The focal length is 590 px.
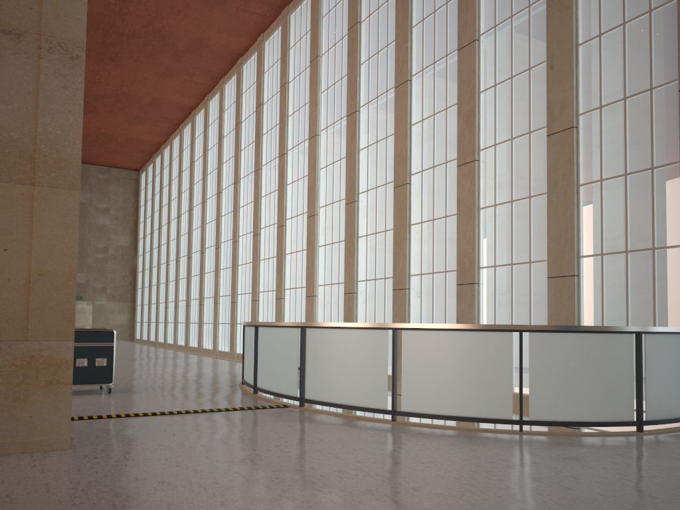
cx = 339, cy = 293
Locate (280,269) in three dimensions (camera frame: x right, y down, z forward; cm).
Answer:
(-286, -117, 2828)

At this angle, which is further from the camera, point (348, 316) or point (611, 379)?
point (348, 316)

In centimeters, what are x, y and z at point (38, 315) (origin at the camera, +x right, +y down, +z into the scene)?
(-400, 30, 780)

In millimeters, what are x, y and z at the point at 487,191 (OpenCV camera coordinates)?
(4108, -2847, 16412)

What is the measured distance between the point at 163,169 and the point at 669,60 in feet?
150

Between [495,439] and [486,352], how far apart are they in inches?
58.6

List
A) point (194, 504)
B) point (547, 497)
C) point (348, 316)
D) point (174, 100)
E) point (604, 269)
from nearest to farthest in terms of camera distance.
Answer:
point (194, 504) → point (547, 497) → point (604, 269) → point (348, 316) → point (174, 100)

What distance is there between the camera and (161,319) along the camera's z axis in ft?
164

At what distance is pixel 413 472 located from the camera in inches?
273

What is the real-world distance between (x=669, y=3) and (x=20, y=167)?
1250 centimetres

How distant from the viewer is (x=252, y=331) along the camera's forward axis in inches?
577

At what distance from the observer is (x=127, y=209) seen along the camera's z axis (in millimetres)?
60162

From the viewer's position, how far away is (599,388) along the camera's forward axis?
9611 mm

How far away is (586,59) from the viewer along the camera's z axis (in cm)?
1372

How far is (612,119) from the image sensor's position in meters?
13.1

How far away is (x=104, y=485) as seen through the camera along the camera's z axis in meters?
6.17

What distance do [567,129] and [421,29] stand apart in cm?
777

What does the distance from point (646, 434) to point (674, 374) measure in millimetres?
1283

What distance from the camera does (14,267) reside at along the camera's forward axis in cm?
771

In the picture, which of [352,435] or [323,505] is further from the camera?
[352,435]

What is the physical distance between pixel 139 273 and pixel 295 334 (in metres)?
51.1

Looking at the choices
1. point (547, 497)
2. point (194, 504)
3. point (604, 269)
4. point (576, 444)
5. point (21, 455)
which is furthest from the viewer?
point (604, 269)

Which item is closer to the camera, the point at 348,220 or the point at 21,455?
the point at 21,455
